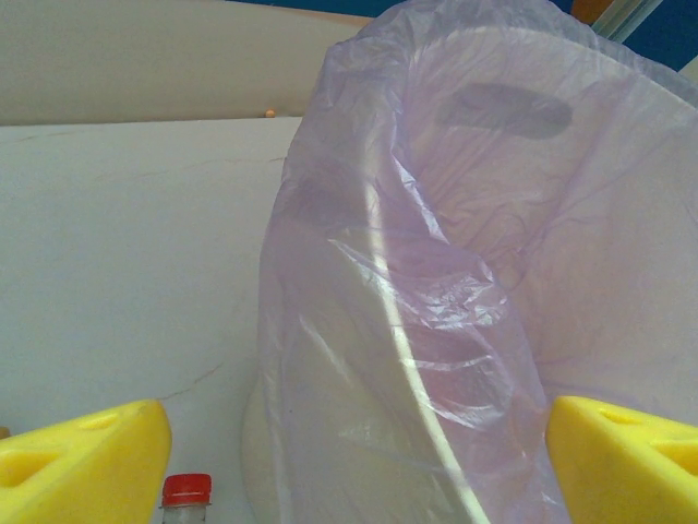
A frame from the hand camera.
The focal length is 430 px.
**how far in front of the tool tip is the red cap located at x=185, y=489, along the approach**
11 cm

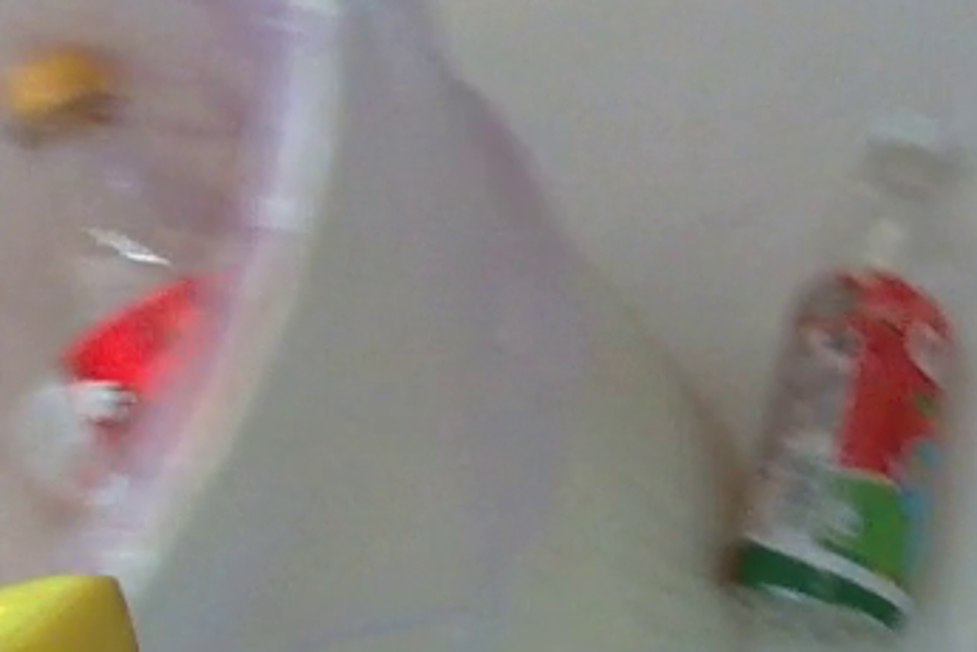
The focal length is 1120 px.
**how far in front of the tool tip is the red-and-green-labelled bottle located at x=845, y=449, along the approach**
23 cm

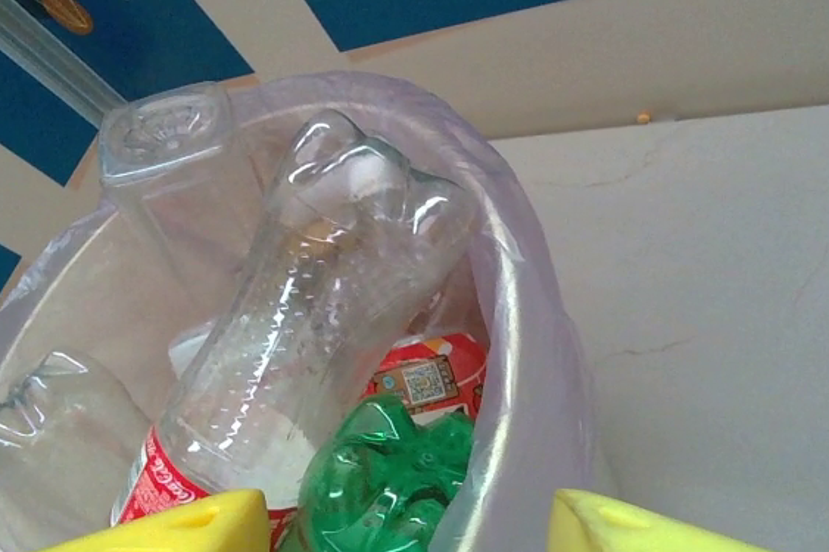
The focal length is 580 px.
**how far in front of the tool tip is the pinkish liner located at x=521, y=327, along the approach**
7 cm

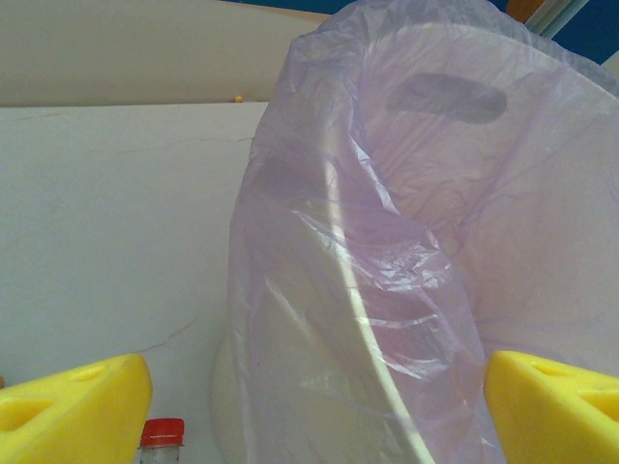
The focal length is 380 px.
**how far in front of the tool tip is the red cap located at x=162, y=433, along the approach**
11 cm

